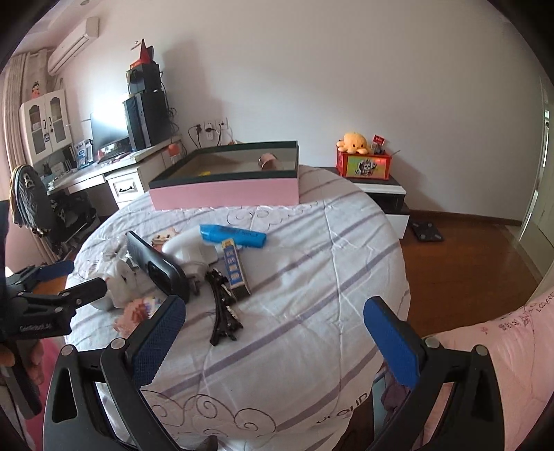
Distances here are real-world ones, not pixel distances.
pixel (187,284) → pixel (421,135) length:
1.683 m.
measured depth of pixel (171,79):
1.083 m.
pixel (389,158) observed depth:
1.104 m.
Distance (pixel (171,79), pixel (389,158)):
1.575 m.
